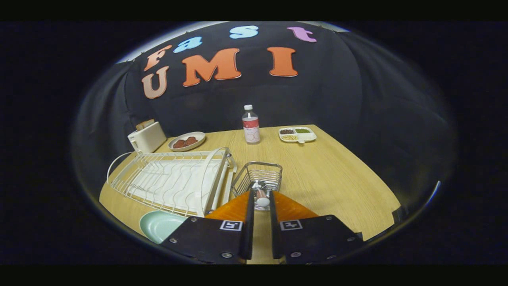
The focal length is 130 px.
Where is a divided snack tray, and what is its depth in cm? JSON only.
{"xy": [297, 134], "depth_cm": 52.4}
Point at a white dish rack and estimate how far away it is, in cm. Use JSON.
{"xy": [174, 180], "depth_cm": 31.7}
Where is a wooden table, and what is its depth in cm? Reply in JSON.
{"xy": [329, 175], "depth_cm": 30.2}
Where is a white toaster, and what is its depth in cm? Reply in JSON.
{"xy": [147, 137], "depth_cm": 45.2}
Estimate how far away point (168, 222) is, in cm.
17.7
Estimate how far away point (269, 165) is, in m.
0.274
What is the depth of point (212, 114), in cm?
65.1
